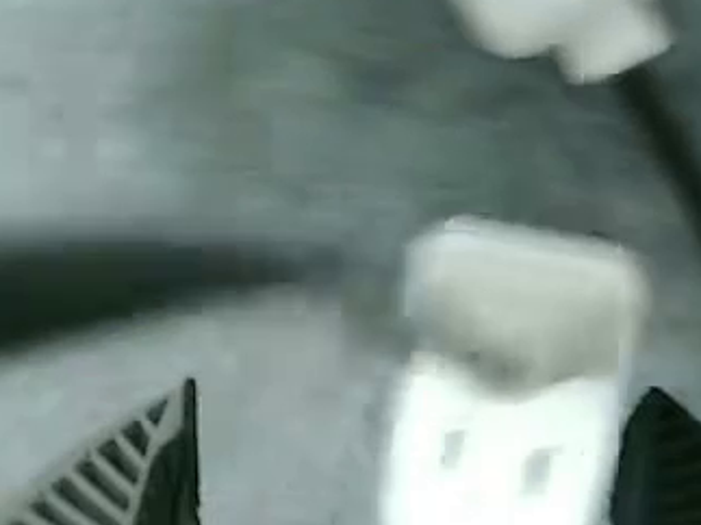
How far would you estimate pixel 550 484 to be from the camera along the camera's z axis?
0.142 m

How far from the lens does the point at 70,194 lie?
0.495 ft

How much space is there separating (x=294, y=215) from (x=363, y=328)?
0.020 m

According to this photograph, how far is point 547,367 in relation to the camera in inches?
5.58

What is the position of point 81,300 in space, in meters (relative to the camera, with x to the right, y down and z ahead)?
(-0.044, 0.006, 0.157)

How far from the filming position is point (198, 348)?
0.153m

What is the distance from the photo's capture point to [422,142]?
142mm

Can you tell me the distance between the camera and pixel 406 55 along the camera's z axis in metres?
0.140

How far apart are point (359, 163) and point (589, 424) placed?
1.91 inches

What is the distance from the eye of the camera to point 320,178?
0.476ft

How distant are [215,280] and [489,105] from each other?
50mm

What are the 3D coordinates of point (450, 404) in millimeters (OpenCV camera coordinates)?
(14, 20, 141)

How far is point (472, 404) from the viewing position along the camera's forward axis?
14.0 centimetres

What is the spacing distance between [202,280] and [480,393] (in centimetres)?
4.6

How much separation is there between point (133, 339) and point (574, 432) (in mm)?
68

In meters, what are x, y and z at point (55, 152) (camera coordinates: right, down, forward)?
(-0.046, -0.017, 0.150)

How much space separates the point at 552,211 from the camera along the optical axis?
14.3 centimetres
